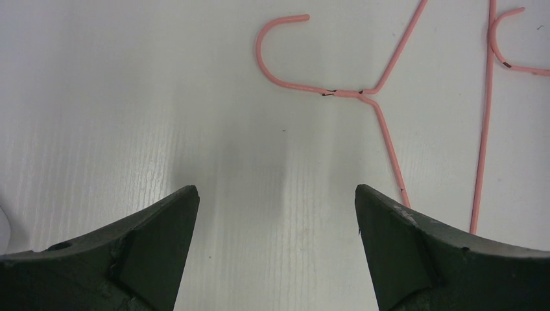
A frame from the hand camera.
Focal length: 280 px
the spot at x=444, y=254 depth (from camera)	2.7 in.
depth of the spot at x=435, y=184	9.7 in.
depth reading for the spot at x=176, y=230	4.5 in.
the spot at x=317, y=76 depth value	8.7 in.
